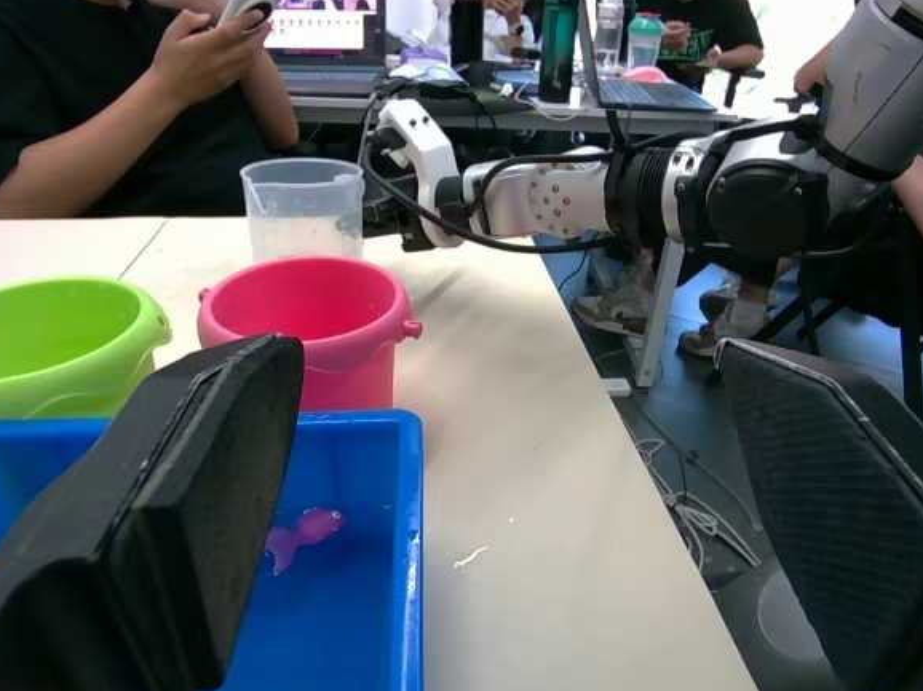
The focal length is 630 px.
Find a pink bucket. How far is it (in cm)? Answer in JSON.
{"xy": [340, 305], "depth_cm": 39.5}
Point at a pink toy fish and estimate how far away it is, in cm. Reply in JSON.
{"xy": [320, 522], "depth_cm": 28.4}
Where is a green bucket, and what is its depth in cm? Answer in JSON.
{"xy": [59, 377], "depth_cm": 28.2}
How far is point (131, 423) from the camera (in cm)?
6.5
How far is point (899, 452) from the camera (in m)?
0.06
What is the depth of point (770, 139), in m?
0.36
